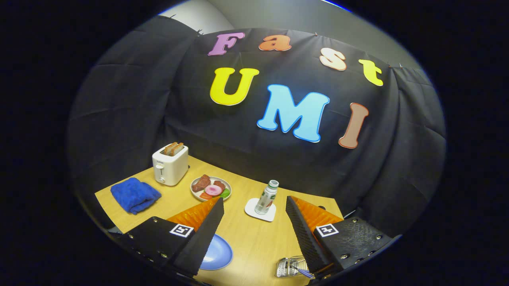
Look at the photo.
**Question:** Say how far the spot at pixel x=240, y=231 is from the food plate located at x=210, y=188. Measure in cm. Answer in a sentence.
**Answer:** The spot at pixel x=240, y=231 and the food plate located at x=210, y=188 are 27.3 centimeters apart.

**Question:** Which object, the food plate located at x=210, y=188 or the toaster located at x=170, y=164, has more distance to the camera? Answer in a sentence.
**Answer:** Comparing the toaster located at x=170, y=164 and the food plate located at x=210, y=188, the more distant object is the food plate.

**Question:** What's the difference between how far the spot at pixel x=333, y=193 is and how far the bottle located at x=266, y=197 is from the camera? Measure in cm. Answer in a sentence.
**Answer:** Subtracting the depth of the bottle located at x=266, y=197 from that of the spot at pixel x=333, y=193 gives 20.1 centimeters.

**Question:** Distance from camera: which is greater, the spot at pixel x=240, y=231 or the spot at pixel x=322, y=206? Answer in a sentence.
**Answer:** In terms of distance to the camera, between the spot at pixel x=240, y=231 and the spot at pixel x=322, y=206 the larger belongs to the spot at pixel x=322, y=206.

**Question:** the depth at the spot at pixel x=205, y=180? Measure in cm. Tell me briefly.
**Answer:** The depth of the spot at pixel x=205, y=180 is 60.9 centimeters.

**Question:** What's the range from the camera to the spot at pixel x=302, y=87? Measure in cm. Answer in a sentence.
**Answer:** The spot at pixel x=302, y=87 lies at roughly 56.0 centimeters from the camera.

